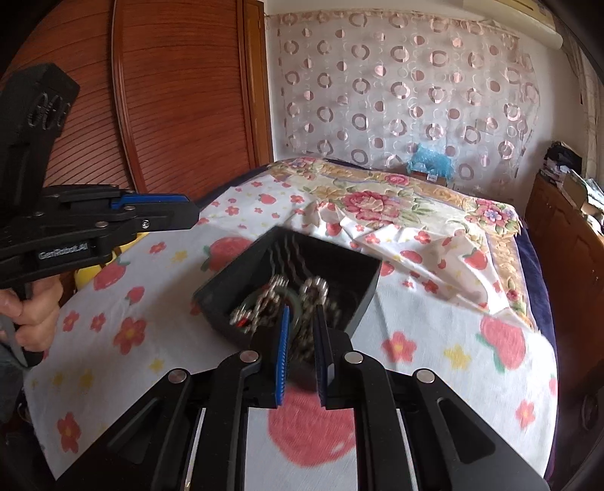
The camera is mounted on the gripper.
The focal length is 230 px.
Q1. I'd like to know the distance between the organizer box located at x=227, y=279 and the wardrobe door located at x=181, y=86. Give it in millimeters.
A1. Close to 983 mm.

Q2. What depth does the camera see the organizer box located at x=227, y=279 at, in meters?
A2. The organizer box located at x=227, y=279 sits about 0.219 m away.

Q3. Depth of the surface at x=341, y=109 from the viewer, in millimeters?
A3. I'd estimate 1692 mm.

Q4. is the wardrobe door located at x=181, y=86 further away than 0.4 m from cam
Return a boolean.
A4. true

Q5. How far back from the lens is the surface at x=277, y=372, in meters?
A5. Its depth is about 0.073 m.

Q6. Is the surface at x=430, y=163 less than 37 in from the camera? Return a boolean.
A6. false

